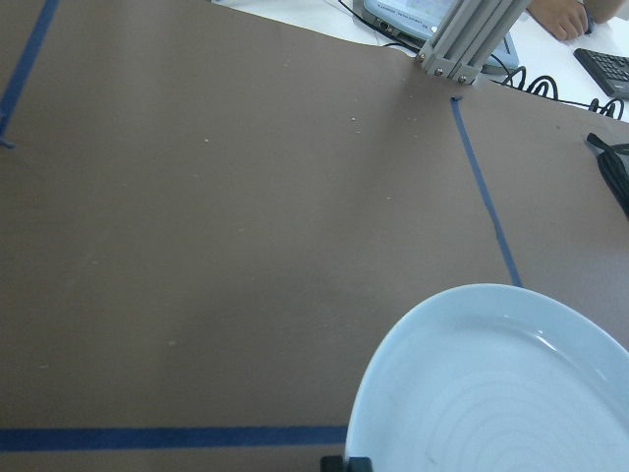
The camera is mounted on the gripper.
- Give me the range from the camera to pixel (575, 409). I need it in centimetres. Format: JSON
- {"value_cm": 23.2}
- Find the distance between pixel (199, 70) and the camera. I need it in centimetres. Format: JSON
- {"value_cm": 37.7}
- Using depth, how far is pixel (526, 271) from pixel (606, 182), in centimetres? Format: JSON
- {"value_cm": 22.8}
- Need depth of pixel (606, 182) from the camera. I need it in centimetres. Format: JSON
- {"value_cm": 52.8}
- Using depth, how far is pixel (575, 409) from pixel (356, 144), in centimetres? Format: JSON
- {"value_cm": 25.8}
